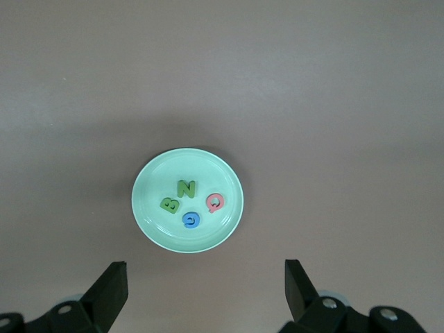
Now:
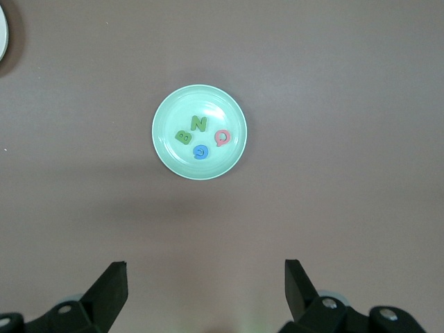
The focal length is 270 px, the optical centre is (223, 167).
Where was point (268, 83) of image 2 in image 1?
[263, 136]
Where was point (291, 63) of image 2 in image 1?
[290, 111]
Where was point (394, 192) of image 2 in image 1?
[410, 242]
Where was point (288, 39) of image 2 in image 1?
[284, 83]
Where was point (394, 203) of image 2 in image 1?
[410, 253]
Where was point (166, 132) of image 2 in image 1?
[148, 201]
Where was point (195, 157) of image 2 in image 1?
[186, 226]
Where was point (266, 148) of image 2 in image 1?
[266, 209]
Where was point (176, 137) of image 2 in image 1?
[161, 206]
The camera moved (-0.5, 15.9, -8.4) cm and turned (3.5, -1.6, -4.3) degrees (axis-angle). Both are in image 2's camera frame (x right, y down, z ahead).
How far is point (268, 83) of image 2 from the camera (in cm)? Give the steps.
Same point in image 1: (263, 136)
Lens distortion: small
Corrected for the turn = (263, 136) rotated by (-3.5, 1.6, 4.3) degrees = (272, 156)
Disparity in y = 156 − 83 = 73 px
Pixels from centre = 156 − 167 = -11 px
Depth = (focal length × move down − pixels from centre × move ahead) ÷ disparity = (270 × 15.9 − (-11) × (-8.4)) ÷ 73 = (4293 − 92.4) ÷ 73 = 4200.6 ÷ 73 = 57.5 cm
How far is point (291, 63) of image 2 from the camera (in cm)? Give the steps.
Same point in image 1: (290, 111)
Lens distortion: small
Corrected for the turn = (290, 111) rotated by (-3.5, 1.6, 4.3) degrees = (301, 133)
Disparity in y = 133 − 63 = 70 px
Pixels from centre = 133 − 167 = -34 px
Depth = (focal length × move down − pixels from centre × move ahead) ÷ disparity = (270 × 15.9 − (-34) × (-8.4)) ÷ 70 = (4293 − 285.6) ÷ 70 = 4007.4 ÷ 70 = 57.2 cm
